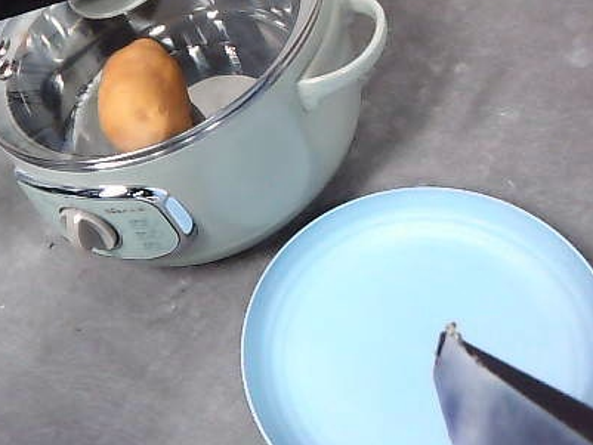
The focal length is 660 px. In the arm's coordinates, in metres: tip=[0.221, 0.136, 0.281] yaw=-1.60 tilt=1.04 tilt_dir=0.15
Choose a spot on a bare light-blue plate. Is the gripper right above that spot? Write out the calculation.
Bare light-blue plate: pixel (549, 284)
Spot straight below the gripper: below the picture
Error right in the picture ≈ 0.130 m
Error up in the picture ≈ 0.140 m
Picture right, in the arm's axes = (cos(yaw), sin(yaw)) = (cos(-1.60), sin(-1.60)) = (-0.029, -1.000)
Picture up, in the arm's axes = (-sin(yaw), cos(yaw)) = (1.000, -0.029)
Move = error right × picture right + error up × picture up = 0.130 × (-0.029, -1.000) + 0.140 × (1.000, -0.029) = (0.136, -0.134) m
Goal = tip + move = (0.221, 0.136) + (0.136, -0.134) = (0.357, 0.002) m
Length of the move = √(0.136² + (-0.134)²) = 0.191 m
Lined up (within 0.02 m)? 0.191 ≥ 0.02, so no
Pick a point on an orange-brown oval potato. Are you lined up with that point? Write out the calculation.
Orange-brown oval potato: pixel (145, 90)
Spot straight below the gripper: below the picture
Error right in the picture ≈ -0.088 m
Error up in the picture ≈ 0.273 m
Picture right, in the arm's axes = (cos(yaw), sin(yaw)) = (cos(-1.60), sin(-1.60)) = (-0.029, -1.000)
Picture up, in the arm's axes = (-sin(yaw), cos(yaw)) = (1.000, -0.029)
Move = error right × picture right + error up × picture up = -0.088 × (-0.029, -1.000) + 0.273 × (1.000, -0.029) = (0.276, 0.080) m
Goal = tip + move = (0.221, 0.136) + (0.276, 0.080) = (0.497, 0.216) m
Length of the move = √(0.276² + 0.080²) = 0.287 m
Lined up (within 0.02 m)? 0.287 ≥ 0.02, so no
